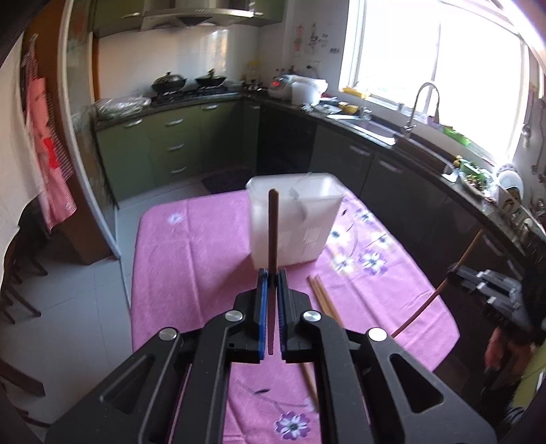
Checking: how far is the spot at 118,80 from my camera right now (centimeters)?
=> approx. 119.1 centimeters
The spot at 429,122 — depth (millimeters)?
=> approx. 948 millimeters
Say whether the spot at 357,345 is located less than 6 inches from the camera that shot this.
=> yes
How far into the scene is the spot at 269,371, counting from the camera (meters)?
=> approx. 0.247 meters
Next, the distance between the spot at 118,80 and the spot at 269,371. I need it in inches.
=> approx. 89.8 inches
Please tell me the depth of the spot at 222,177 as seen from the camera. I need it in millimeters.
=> approx. 1966 millimeters
